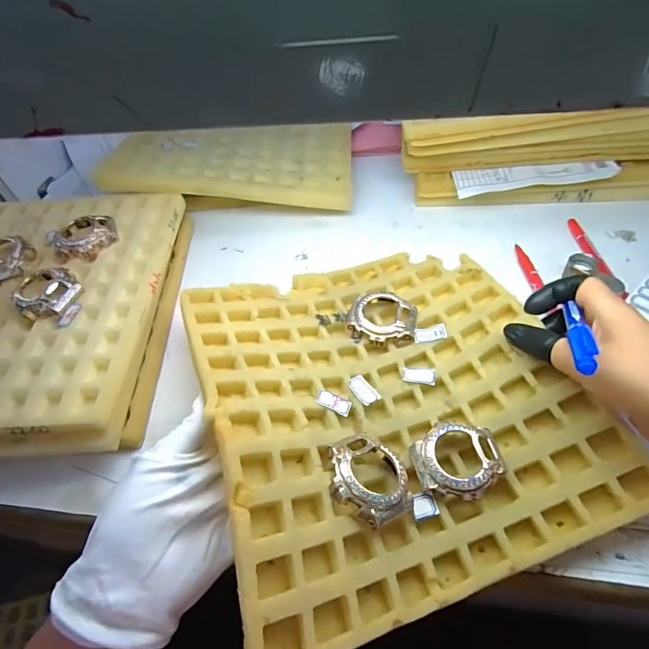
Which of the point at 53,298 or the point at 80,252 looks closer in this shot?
the point at 53,298

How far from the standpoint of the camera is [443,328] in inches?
13.01

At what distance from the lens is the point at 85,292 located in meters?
0.344

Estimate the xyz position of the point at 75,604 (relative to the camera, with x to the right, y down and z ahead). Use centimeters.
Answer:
(-12.1, 13.6, 20.3)

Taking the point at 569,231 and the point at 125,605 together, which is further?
the point at 569,231

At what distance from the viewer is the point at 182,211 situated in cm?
42.2

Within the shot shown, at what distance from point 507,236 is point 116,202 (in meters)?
0.398

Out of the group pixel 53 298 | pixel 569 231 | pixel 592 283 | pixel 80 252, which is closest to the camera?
pixel 592 283

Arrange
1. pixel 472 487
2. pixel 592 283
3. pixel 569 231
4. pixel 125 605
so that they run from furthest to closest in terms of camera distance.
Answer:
pixel 569 231 > pixel 592 283 > pixel 472 487 > pixel 125 605

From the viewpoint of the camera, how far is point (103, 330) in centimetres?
32.4

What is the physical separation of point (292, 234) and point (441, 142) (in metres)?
0.171

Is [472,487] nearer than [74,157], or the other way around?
[472,487]

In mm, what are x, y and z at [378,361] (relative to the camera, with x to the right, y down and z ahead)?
(43, 29, 326)

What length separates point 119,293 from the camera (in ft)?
1.151

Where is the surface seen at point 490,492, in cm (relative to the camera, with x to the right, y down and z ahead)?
(10.8, 10.9, 27.1)

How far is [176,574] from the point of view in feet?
0.733

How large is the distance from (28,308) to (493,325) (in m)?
0.363

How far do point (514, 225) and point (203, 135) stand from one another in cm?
35.8

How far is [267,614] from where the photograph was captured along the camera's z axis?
0.196 metres

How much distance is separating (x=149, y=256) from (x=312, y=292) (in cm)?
14.9

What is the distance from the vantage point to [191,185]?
0.428 meters

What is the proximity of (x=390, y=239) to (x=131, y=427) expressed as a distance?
0.294 metres

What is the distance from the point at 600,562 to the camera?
0.245 metres
